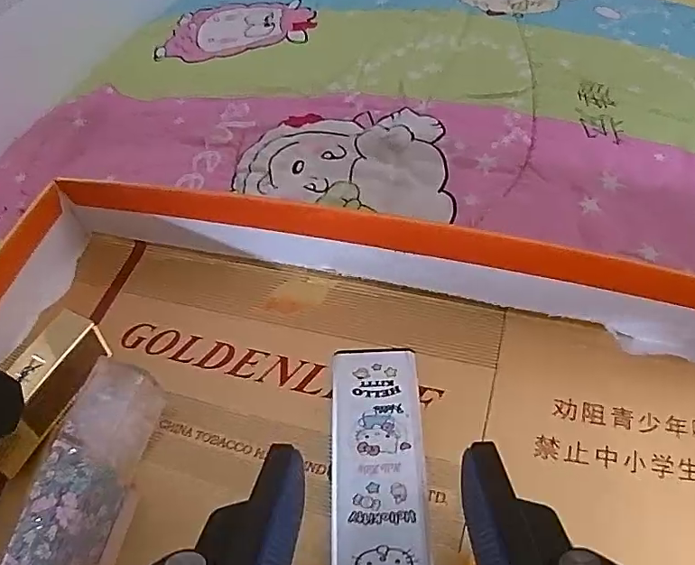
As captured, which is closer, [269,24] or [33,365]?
[33,365]

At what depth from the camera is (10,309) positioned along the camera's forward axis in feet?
0.629

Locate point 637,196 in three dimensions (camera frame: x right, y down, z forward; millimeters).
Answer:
(128, -40, 220)

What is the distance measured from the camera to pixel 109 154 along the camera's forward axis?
0.274 m

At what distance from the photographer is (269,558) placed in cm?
8.5

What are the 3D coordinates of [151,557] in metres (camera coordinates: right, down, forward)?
(-0.057, 0.076, 0.136)

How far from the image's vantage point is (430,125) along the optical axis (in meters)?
0.259

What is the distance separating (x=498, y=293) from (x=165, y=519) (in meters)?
0.126

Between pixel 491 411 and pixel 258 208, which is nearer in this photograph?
pixel 491 411

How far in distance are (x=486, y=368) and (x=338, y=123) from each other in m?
0.153

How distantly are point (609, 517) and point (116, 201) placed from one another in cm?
20.5

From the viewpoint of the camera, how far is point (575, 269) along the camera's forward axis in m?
0.161

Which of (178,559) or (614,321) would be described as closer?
(178,559)

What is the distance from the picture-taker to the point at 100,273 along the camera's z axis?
0.214 metres

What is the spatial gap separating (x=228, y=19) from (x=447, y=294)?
0.309 meters

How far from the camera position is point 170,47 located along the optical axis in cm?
35.8

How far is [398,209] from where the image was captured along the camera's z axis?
8.77 inches

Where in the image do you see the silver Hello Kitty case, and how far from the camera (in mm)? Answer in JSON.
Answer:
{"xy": [381, 483], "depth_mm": 134}
